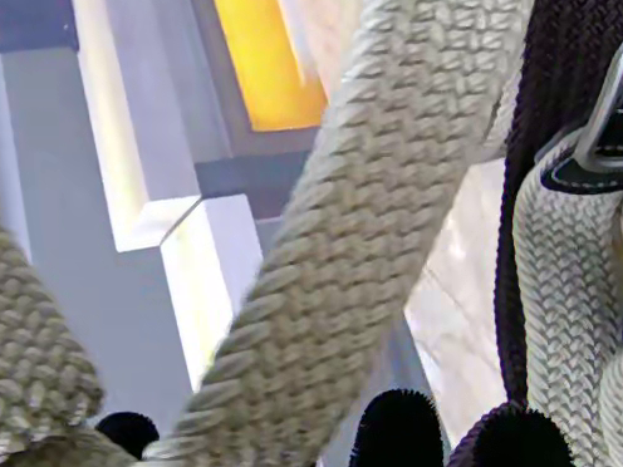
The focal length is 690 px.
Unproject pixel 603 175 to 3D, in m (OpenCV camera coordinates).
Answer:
(0.081, -0.016, 0.214)

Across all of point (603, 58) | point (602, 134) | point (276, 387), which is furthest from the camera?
point (603, 58)

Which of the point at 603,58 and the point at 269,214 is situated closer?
the point at 603,58

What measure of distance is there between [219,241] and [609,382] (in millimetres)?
309

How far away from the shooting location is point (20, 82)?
496 mm

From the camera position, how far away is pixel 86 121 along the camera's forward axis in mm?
494

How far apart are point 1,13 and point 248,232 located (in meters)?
0.261

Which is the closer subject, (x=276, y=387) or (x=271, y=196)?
(x=276, y=387)

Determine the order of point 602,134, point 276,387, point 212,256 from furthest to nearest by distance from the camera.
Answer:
point 212,256
point 602,134
point 276,387

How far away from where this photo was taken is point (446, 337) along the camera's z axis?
424mm

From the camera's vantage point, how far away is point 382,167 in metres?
0.101

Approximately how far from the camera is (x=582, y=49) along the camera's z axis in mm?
220

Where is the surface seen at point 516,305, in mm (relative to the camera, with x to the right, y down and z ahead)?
(64, 24, 233)

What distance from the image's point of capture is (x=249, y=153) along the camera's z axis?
1.694ft

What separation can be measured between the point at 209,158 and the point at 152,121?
0.051m

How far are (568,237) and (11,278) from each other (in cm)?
17.4

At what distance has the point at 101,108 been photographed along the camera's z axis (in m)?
0.501

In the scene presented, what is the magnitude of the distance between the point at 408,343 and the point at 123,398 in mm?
196

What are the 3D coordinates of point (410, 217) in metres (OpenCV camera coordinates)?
(0.013, -0.002, 0.102)

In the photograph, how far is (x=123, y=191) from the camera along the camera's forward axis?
1.560 feet

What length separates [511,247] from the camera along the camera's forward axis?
236 millimetres

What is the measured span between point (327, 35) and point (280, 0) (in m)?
0.086

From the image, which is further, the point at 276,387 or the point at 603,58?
the point at 603,58
